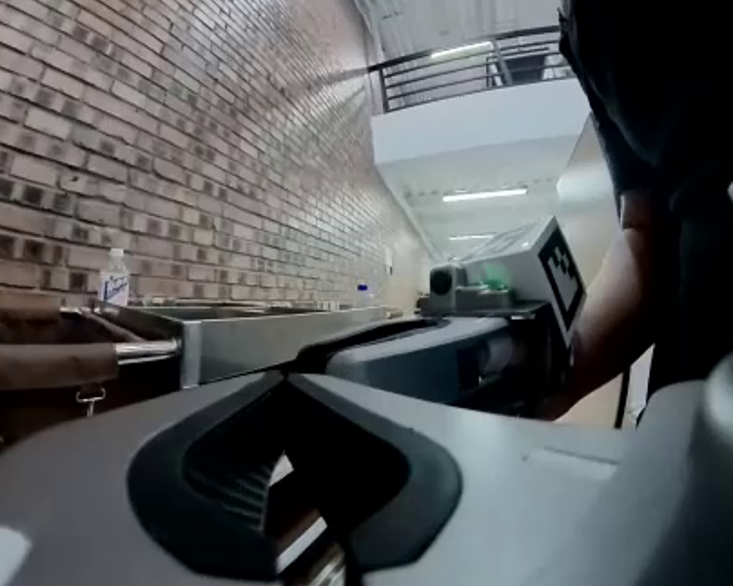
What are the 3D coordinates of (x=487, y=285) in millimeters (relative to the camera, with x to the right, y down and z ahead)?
(83, -3, 193)

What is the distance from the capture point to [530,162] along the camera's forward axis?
287.5cm

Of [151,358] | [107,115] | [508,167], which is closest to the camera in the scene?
[151,358]

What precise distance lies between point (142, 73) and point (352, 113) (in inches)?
83.82

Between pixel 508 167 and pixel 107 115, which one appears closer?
pixel 107 115

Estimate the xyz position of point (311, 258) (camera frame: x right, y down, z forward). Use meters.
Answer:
(-0.312, -0.195, 1.545)

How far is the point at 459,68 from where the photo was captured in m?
2.72

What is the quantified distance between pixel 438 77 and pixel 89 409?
13.134ft

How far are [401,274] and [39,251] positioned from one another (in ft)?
13.00

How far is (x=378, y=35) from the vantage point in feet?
10.79

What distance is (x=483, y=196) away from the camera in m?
4.06

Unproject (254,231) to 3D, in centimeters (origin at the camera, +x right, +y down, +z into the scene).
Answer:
(-46.0, -25.4, 105.5)

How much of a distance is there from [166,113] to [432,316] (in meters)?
0.95

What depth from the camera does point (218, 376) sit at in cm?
32.5

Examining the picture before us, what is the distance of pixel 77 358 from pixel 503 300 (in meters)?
0.35

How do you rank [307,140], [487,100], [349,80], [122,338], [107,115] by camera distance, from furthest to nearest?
[487,100] > [349,80] > [307,140] > [107,115] > [122,338]

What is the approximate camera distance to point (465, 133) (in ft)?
8.41

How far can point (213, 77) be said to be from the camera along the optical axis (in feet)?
2.42

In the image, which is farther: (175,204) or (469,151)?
(469,151)

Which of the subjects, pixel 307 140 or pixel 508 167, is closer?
pixel 307 140

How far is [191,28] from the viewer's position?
587 millimetres

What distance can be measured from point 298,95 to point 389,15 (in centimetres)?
379.2

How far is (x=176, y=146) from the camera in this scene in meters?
0.64
